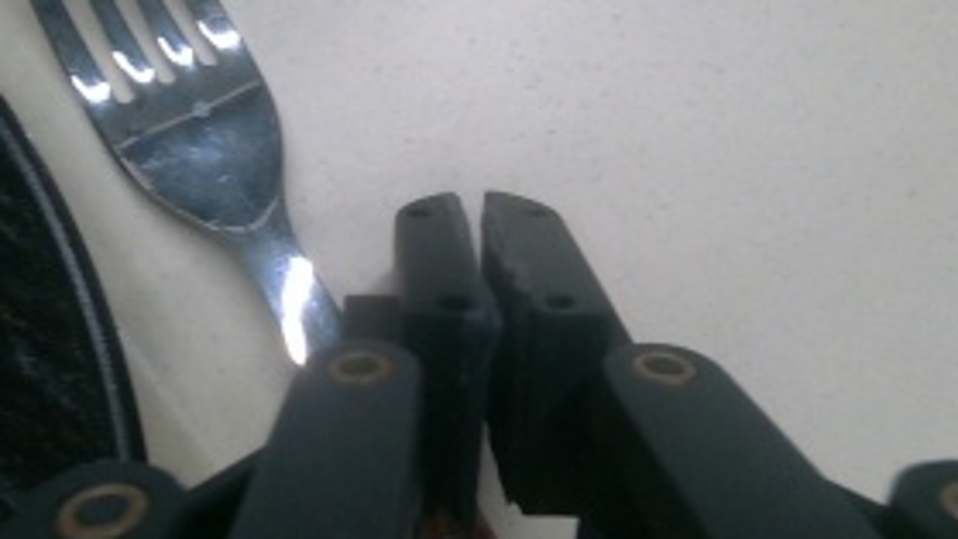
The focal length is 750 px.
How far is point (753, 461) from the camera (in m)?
0.06
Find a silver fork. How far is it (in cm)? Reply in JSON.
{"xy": [194, 132], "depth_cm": 10.6}
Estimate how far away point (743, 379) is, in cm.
11.7
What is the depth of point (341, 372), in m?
0.08
